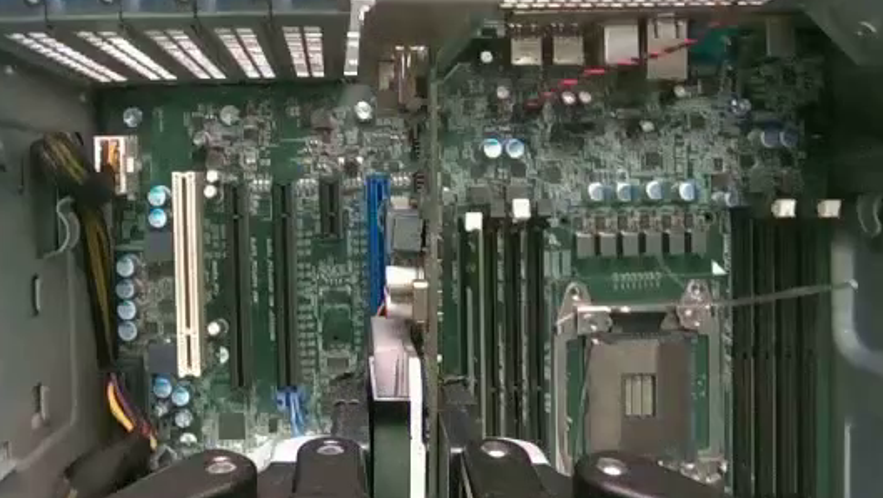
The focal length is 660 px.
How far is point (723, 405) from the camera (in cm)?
29.6
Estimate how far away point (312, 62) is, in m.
0.248
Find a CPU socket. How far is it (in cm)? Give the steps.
Position in the image: (640, 373)
Endpoints: (553, 380), (720, 380)
Apparent span = 720 - 553 = 167 px
Real span ~ 7.7 cm
Distance from the camera = focal length * real span / apparent span = 660 * 7.7 / 167 = 30.4 cm
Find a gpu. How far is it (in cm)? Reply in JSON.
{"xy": [394, 383], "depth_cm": 14.0}
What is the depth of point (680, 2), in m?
0.248
